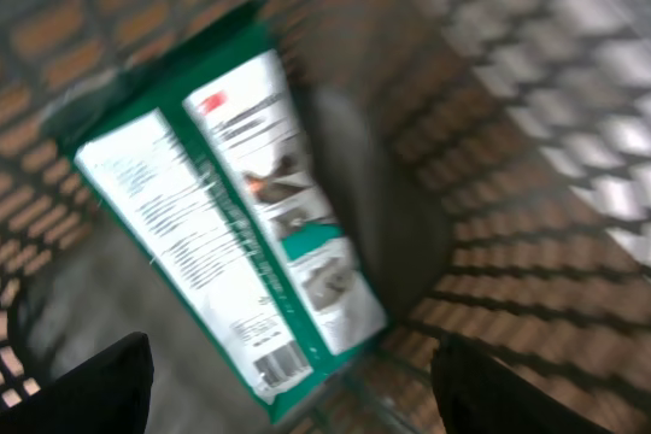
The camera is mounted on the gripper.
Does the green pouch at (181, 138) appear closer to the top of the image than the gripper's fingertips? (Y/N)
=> Y
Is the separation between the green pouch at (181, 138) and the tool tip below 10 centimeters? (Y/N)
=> N
